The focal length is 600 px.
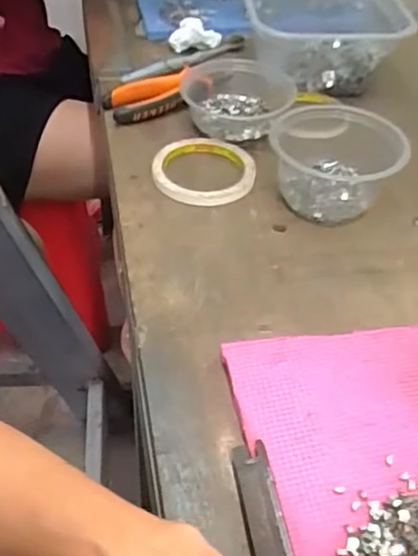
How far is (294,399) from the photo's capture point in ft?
1.29

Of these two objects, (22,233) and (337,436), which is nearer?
(337,436)

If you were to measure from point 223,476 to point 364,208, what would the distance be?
28.7 centimetres

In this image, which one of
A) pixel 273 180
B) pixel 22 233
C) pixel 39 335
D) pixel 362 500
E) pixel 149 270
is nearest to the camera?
pixel 362 500

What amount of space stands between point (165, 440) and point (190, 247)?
0.19 metres

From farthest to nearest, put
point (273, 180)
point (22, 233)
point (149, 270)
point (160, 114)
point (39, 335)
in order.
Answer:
point (39, 335), point (22, 233), point (160, 114), point (273, 180), point (149, 270)

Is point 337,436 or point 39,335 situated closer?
point 337,436

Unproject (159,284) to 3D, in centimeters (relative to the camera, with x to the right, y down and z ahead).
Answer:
(-4.0, 0.5, 48.4)

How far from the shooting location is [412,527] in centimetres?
32.9

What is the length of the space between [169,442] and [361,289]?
205mm

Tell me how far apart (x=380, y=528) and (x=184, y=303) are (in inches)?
8.54

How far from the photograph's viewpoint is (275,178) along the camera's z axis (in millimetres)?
574

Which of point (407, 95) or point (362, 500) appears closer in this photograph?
point (362, 500)

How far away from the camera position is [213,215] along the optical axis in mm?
547

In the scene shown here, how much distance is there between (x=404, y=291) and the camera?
0.49 meters

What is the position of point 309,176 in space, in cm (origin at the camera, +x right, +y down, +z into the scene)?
(8.9, -9.0, 55.3)

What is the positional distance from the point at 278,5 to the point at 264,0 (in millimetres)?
21

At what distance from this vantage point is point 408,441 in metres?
0.38

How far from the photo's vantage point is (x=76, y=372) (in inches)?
40.39

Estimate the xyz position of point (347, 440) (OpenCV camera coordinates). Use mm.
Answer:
(87, 103, 377)

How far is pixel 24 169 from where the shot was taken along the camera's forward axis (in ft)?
3.04

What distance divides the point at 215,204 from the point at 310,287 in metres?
0.12

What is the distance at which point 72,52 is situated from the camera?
3.485ft
